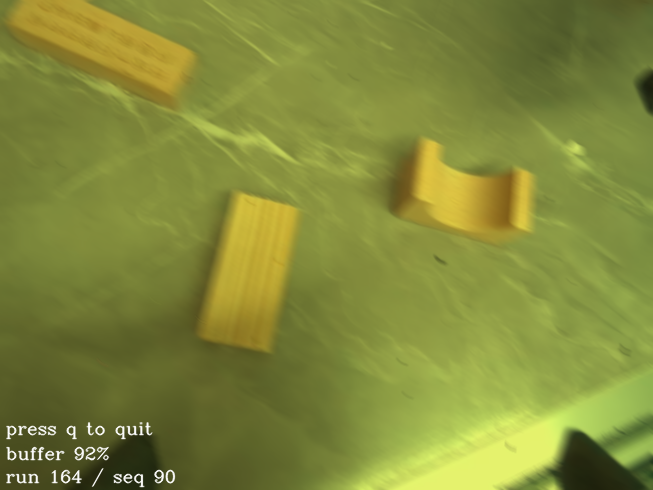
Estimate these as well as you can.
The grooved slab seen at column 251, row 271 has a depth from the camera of 7.0 inches.
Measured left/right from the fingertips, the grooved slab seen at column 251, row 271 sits 1.7 inches to the left.
